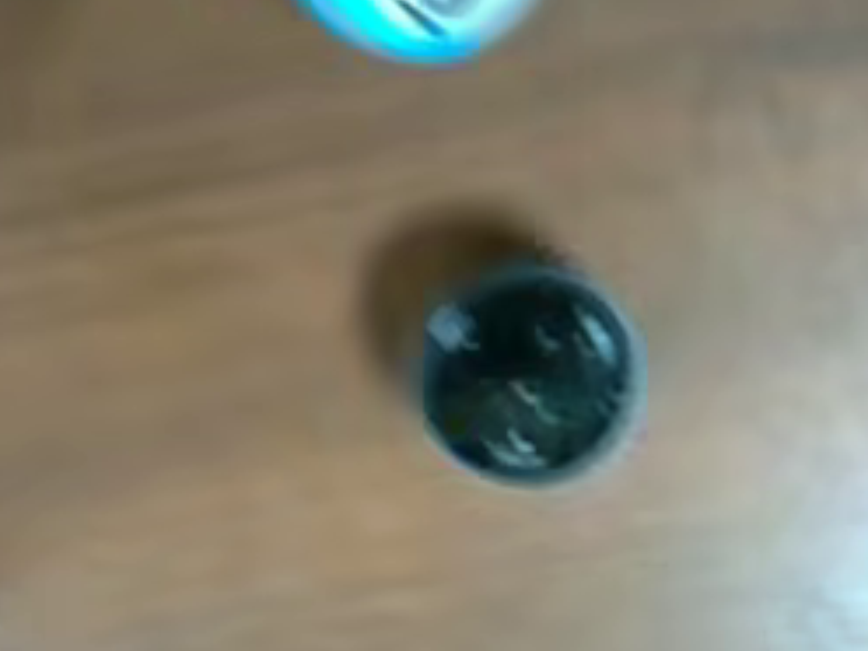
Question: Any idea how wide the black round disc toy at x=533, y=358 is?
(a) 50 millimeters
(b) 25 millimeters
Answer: (a)

